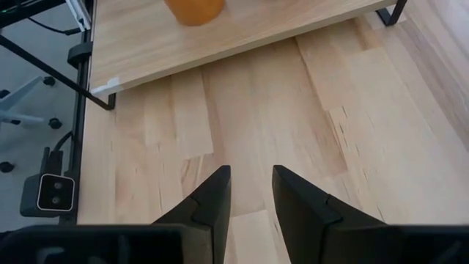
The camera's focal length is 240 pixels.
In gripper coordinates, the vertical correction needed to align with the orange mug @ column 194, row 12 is 3.7 inches up.
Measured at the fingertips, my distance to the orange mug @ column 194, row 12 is 10.1 inches.
